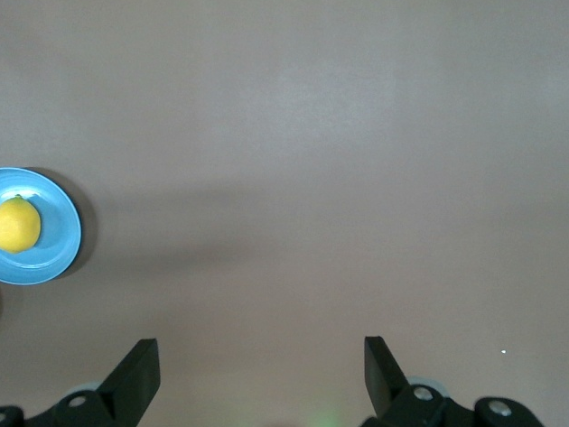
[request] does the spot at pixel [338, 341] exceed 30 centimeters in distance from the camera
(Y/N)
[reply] Y.
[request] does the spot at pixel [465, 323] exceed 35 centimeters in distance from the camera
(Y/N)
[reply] Y.
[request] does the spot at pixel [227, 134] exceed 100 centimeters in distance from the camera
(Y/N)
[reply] N.
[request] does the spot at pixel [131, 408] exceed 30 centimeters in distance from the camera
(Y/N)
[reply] N.
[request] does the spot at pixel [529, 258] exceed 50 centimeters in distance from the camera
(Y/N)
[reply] Y.
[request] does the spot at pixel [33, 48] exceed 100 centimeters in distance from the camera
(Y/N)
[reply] N.
